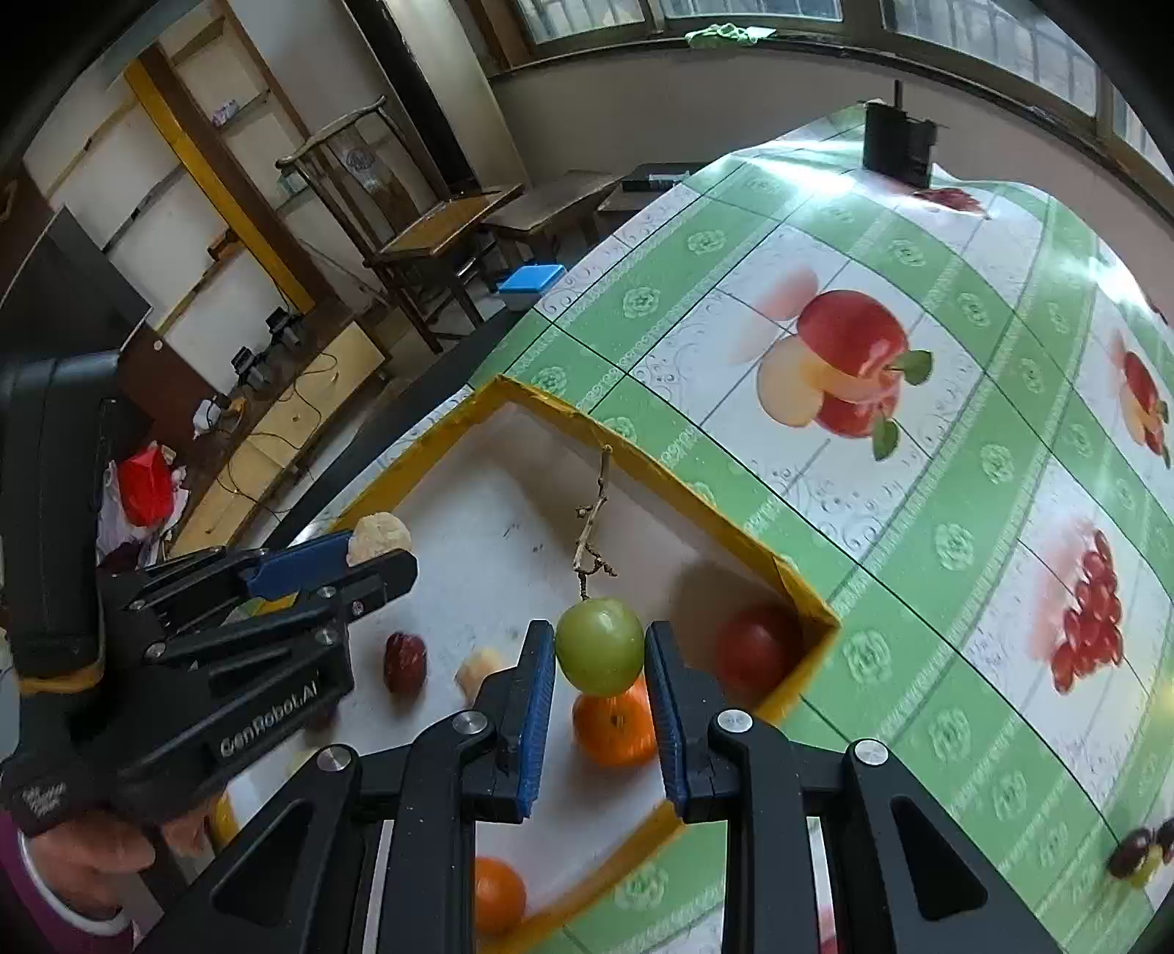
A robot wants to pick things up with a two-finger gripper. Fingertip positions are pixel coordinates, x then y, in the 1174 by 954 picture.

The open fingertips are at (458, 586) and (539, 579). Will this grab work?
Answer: No

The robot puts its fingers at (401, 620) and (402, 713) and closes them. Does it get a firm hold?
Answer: Yes

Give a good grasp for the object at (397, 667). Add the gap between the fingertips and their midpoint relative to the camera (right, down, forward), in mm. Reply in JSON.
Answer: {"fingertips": [[365, 663], [472, 661]], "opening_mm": 62, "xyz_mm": [-81, 65, 188]}

